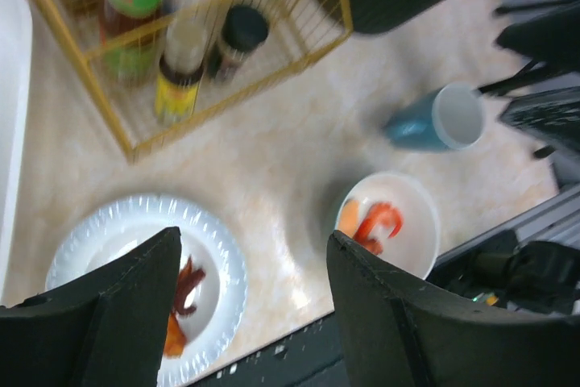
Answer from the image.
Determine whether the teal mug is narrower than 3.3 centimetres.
No
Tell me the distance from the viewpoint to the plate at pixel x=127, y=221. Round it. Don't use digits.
Thirty-seven centimetres
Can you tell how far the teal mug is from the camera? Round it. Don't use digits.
Forty-two centimetres
